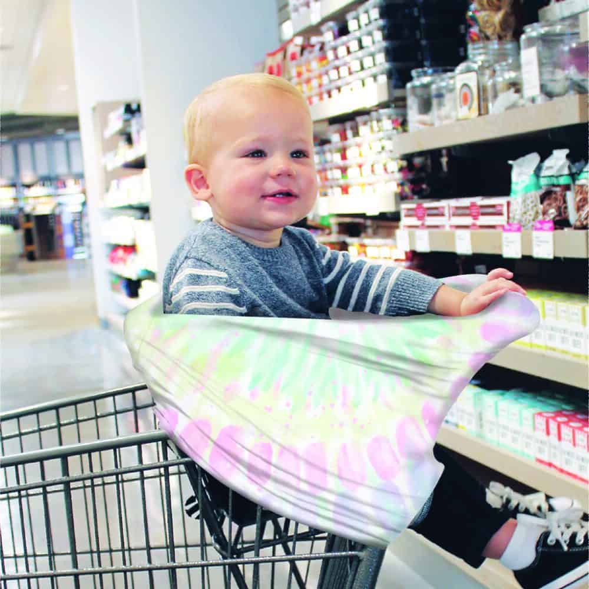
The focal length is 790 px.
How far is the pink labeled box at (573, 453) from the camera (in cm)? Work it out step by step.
Endpoints: (580, 414), (580, 482)
Physical span ≈ 19.6 cm
Span in the image = 482 - 414 = 68 px
Depth = focal length · physical span / span in the image = 790 · 19.6 / 68 = 227.7 cm
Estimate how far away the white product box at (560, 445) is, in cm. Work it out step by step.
Endpoints: (564, 410), (562, 473)
Physical span ≈ 18.6 cm
Span in the image = √((564 - 562)² + (473 - 410)²) = 63 px
Depth = focal length · physical span / span in the image = 790 · 18.6 / 63 = 233.2 cm
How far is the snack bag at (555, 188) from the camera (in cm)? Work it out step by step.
Endpoints: (556, 149), (556, 228)
Physical span ≈ 22.4 cm
Span in the image = 228 - 149 = 79 px
Depth = focal length · physical span / span in the image = 790 · 22.4 / 79 = 224.0 cm
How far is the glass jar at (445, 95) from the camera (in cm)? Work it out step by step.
Endpoints: (442, 73), (445, 123)
Physical span ≈ 17.8 cm
Span in the image = √((445 - 442)² + (123 - 73)²) = 50 px
Depth = focal length · physical span / span in the image = 790 · 17.8 / 50 = 281.2 cm
